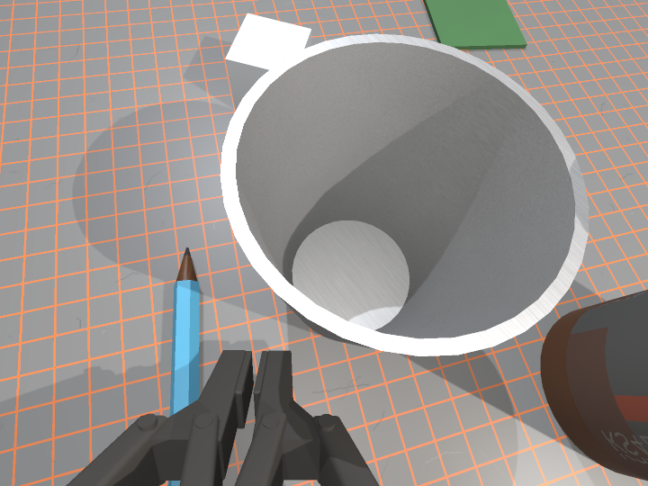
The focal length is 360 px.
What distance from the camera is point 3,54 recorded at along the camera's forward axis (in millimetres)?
183

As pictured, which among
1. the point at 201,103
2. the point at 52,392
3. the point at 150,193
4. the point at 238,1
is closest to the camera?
the point at 52,392

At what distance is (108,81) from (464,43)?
200 mm

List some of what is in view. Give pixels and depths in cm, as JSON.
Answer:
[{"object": "pencil", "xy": [184, 340], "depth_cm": 13.0}, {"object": "cup", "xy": [404, 195], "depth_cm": 13.7}, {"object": "cube", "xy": [261, 50], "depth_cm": 15.8}, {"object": "tile", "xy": [474, 24], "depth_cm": 22.0}]

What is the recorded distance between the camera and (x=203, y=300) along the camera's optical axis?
145mm

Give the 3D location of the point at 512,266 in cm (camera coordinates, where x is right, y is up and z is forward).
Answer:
(4.7, -0.6, 8.9)

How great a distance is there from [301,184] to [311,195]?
12mm

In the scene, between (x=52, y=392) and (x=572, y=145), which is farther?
(x=572, y=145)

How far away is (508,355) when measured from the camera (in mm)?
147

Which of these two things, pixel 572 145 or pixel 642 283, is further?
pixel 572 145

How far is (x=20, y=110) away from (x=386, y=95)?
7.03 inches

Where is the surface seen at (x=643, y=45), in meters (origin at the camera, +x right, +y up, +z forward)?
(0.206, 0.128, 0.231)

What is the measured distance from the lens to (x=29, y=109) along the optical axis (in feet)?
0.565

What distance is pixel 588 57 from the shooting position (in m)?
0.222

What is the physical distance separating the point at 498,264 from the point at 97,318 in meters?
0.143

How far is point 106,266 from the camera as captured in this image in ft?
0.481

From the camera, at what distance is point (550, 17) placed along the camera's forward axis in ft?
0.767

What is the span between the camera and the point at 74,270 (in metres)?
0.145
